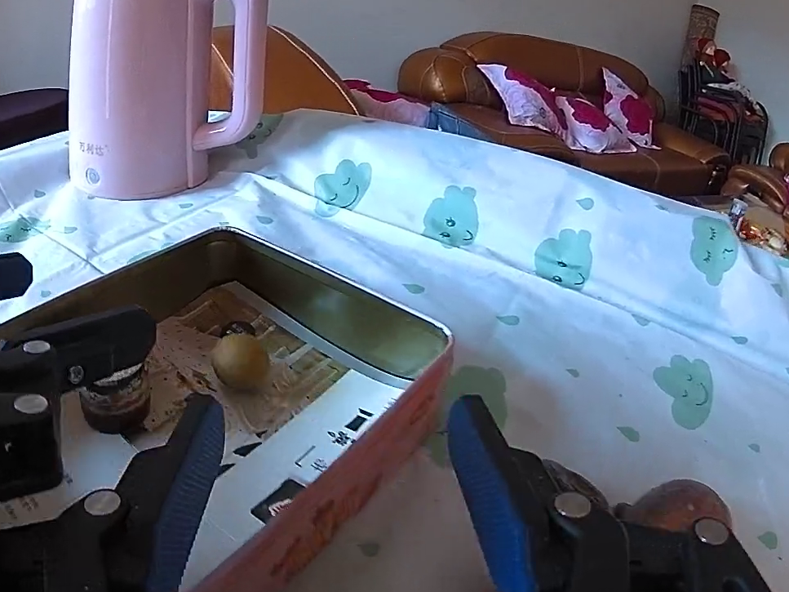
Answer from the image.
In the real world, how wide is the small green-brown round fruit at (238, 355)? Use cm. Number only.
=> 2.7
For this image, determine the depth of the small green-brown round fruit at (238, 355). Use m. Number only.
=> 0.225
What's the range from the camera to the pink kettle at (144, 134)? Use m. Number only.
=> 0.390
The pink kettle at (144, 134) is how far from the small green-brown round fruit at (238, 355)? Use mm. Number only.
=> 255
